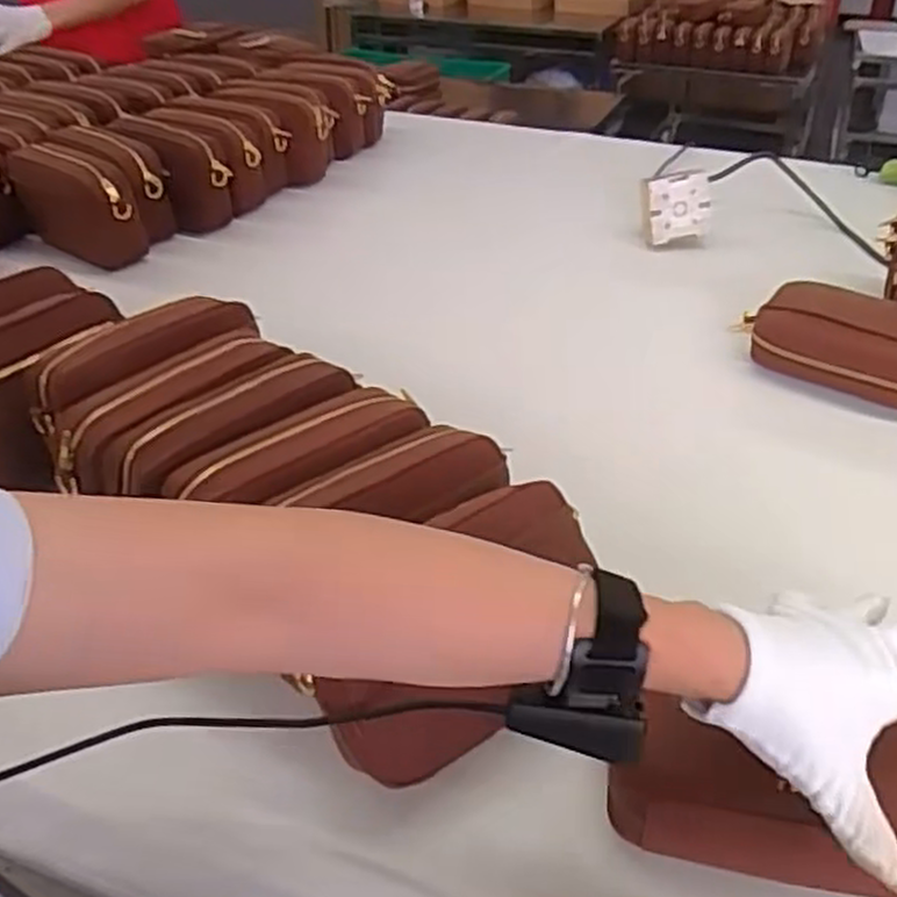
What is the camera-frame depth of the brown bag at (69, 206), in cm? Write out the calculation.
Edges: (50, 145), (112, 270)
True span across the line of sight: about 17.7 cm
Span in the image = sqrt((112 - 50)^2 + (270 - 145)^2) = 140 px
Focal length: about 860 px
Depth = focal length * true span / span in the image = 860 * 17.7 / 140 = 108.7 cm
